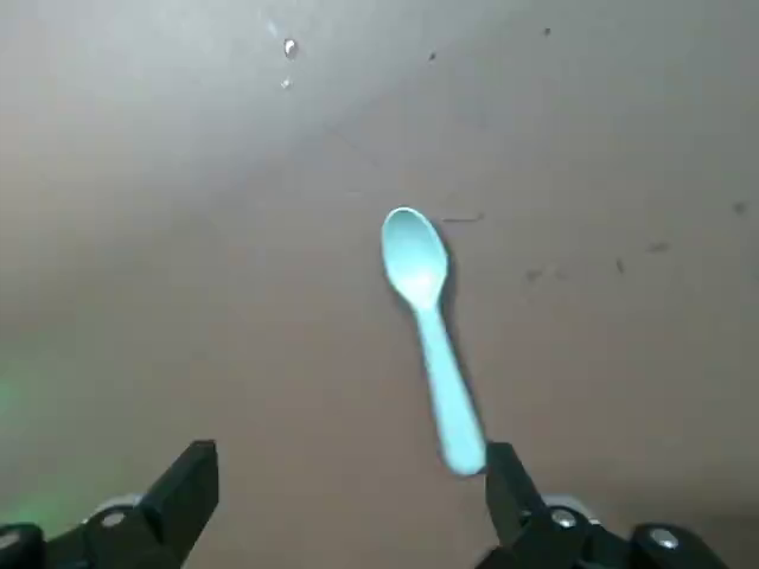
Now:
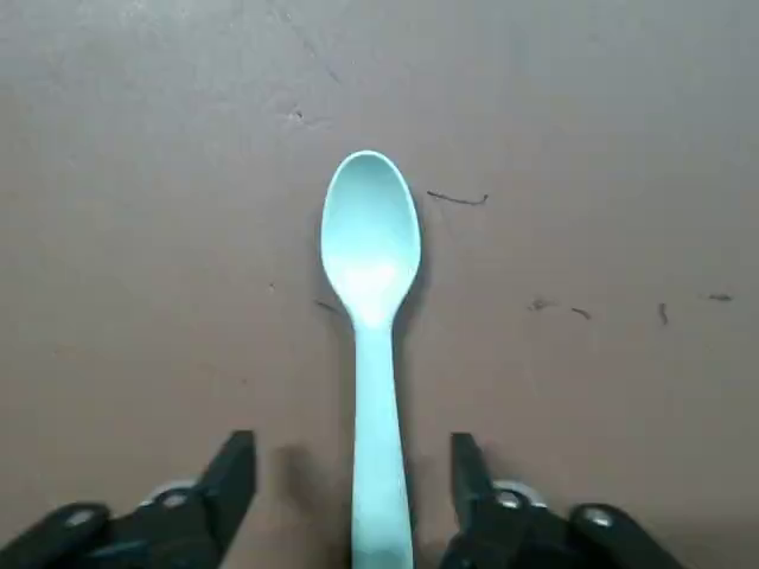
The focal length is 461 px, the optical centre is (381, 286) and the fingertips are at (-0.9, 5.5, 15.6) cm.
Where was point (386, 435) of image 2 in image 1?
[453, 380]
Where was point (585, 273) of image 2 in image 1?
[557, 248]
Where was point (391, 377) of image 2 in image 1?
[445, 343]
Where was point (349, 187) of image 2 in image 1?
[395, 232]
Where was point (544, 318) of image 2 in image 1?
[538, 283]
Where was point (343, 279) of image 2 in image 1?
[402, 284]
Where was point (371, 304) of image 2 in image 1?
[421, 296]
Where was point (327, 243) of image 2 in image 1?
[389, 265]
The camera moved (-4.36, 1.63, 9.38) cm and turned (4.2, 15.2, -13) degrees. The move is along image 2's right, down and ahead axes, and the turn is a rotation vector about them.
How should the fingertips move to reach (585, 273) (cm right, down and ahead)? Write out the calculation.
In image 1: (557, 248)
Lens distortion: small
Corrected for the turn = (557, 248) rotated by (-4.2, -15.2, 13) degrees = (428, 308)
Parallax in x = 428 - 585 = -157 px
Pixels from centre = 428 - 381 = 47 px
Depth = (focal length × move right - pixels from centre × move ahead) / parallax = (461 × (-4.36) - 47 × 9.38) / (-157) = (-2009.96 - 440.86) / (-157) = -2450.82 / (-157) = 15.6 cm
Right of the camera = (x - centre x) × depth / focal length = (585 - 381) × 15.6 / 461 = 6.9 cm
Down from the camera = (y - centre y) × depth / focal length = (273 - 286) × 15.6 / 461 = -0.4 cm
From the fingertips = (right, down, depth) - fingertips = (6.9, -0.4, 15.6) - (-0.9, 5.5, 15.6) = (7.8, -5.9, 0.0) cm
Is that point where the fingertips would close? no
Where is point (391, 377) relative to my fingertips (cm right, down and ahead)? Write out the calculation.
In image 1: (445, 343)
Lens distortion: small
Corrected for the turn = (445, 343) rotated by (-4.2, -15.2, 13) degrees = (304, 377)
Parallax in x = 304 - 391 = -87 px
Pixels from centre = 304 - 381 = -77 px
Depth = (focal length × move right - pixels from centre × move ahead) / parallax = (461 × (-4.36) - (-77) × 9.38) / (-87) = (-2009.96 - (-722.26)) / (-87) = -1287.7 / (-87) = 14.8 cm
Right of the camera = (x - centre x) × depth / focal length = (391 - 381) × 14.8 / 461 = 0.3 cm
Down from the camera = (y - centre y) × depth / focal length = (377 - 286) × 14.8 / 461 = 2.9 cm
From the fingertips = (right, down, depth) - fingertips = (0.3, 2.9, 14.8) - (-0.9, 5.5, 15.6) = (1.2, -2.6, -0.8) cm
Is that point where the fingertips would close? no
